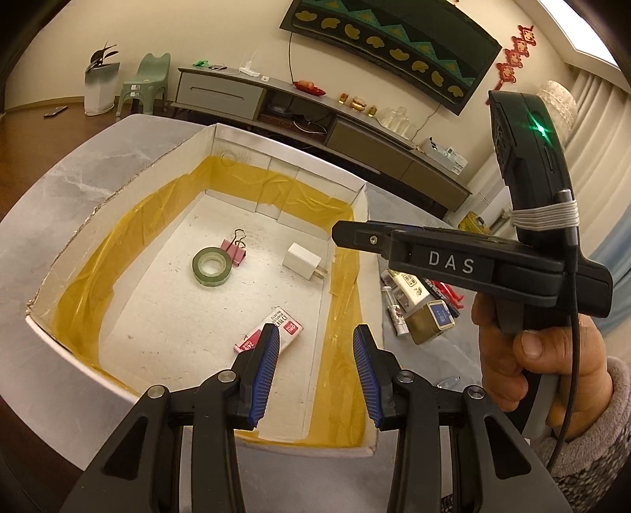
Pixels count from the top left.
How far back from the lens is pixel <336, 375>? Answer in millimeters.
Roughly 193 mm.
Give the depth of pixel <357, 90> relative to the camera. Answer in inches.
Roughly 55.0 in.
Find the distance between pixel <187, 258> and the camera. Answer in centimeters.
Roughly 26.9 cm.
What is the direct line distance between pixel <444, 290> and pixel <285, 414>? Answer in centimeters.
Roughly 37.7 cm.
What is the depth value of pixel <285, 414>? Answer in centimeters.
Roughly 20.6 cm.
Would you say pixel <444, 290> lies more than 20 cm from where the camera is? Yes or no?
Yes.
